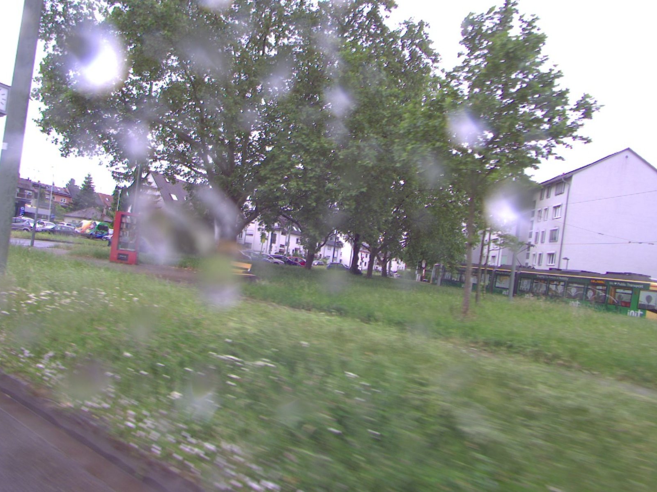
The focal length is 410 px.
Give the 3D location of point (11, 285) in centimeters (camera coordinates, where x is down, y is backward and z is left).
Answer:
(58, -599, 490)

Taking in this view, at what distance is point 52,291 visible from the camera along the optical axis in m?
5.96

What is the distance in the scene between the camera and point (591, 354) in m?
8.84

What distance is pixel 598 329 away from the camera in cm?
1348

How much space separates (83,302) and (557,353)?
29.6 feet

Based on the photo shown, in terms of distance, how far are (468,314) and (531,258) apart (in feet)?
148

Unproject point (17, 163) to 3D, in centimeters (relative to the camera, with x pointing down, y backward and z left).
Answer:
(-140, -690, 549)

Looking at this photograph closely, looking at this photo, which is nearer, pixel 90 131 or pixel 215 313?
pixel 215 313

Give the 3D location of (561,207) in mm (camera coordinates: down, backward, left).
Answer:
(-4199, -47715, -26356)

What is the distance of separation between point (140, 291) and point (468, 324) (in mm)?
8559

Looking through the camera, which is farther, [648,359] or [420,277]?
[420,277]

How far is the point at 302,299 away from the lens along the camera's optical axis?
1189 cm

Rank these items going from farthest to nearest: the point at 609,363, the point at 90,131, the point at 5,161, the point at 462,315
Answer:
the point at 90,131
the point at 462,315
the point at 609,363
the point at 5,161

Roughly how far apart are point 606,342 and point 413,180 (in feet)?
24.7

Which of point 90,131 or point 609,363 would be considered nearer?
point 609,363

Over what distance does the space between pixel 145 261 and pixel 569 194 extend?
1771 inches

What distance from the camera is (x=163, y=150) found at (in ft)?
89.6

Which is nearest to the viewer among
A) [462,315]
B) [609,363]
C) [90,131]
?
[609,363]

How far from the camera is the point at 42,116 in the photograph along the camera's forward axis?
51.7 feet

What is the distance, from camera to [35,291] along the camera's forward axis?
5921mm

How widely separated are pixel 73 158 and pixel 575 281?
1353 inches

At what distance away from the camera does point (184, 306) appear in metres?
6.78

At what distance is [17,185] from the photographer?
22.5ft
